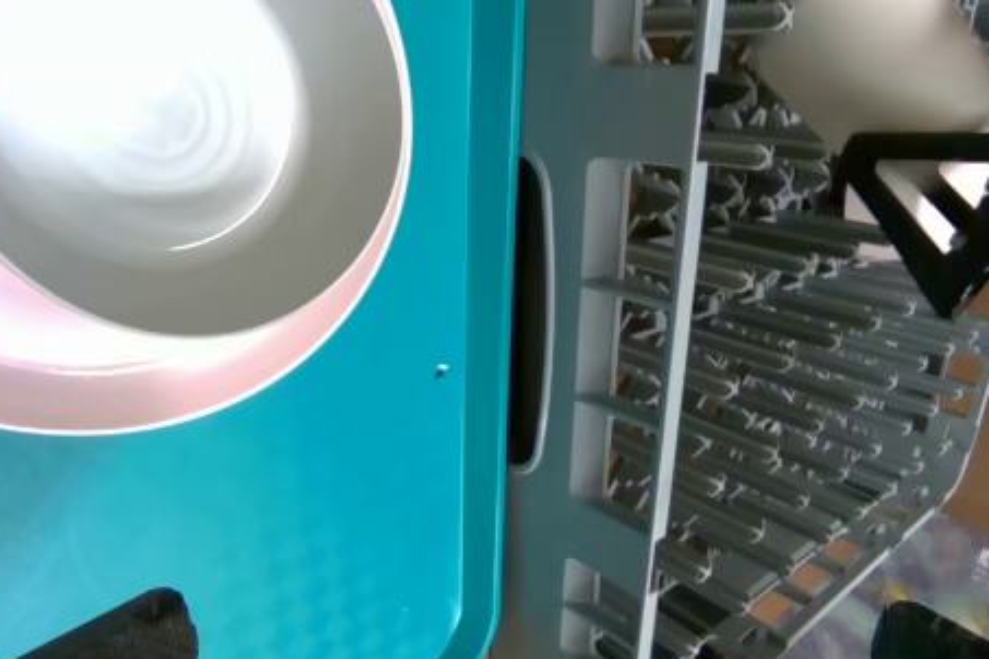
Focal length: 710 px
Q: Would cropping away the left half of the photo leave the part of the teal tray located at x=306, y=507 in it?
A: No.
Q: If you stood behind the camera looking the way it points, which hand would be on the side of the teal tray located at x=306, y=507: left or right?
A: Left.
